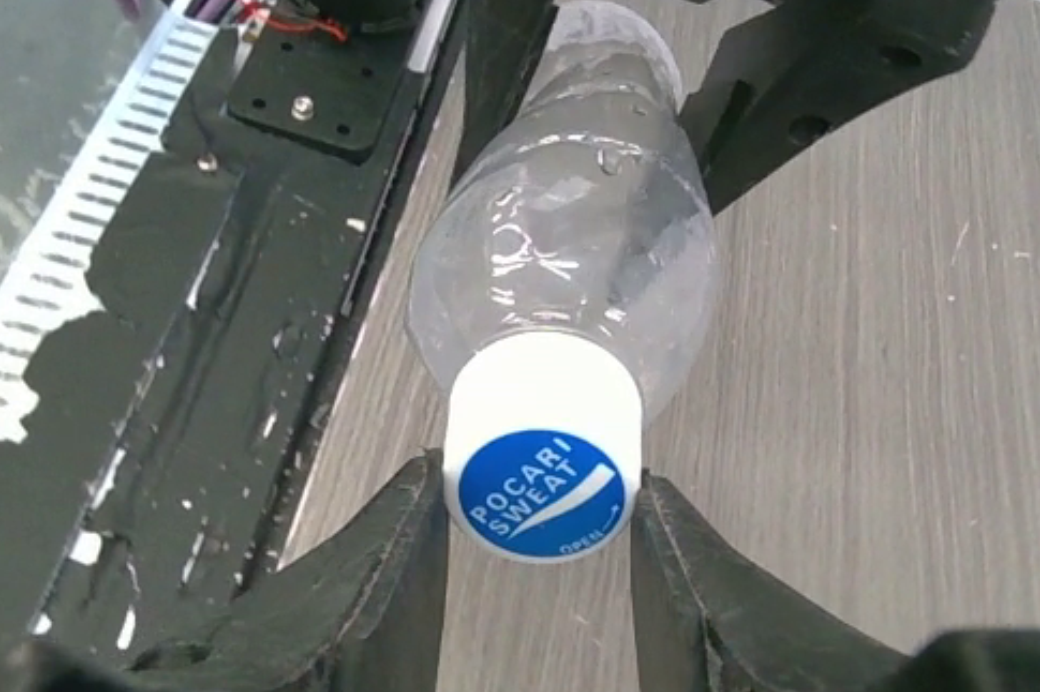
Tell me if the cap located at [543, 410] is wider than 0.01 m.
A: Yes
B: No
Answer: A: Yes
Now find how far the wider bottle located at [562, 288] is from the cap located at [543, 410].
A: 0.060 m
B: 0.110 m
C: 0.202 m
D: 0.033 m
Answer: D: 0.033 m
The wider bottle and the cap located at [543, 410]: which one is nearer to the camera?
A: the wider bottle
B: the cap
Answer: B: the cap
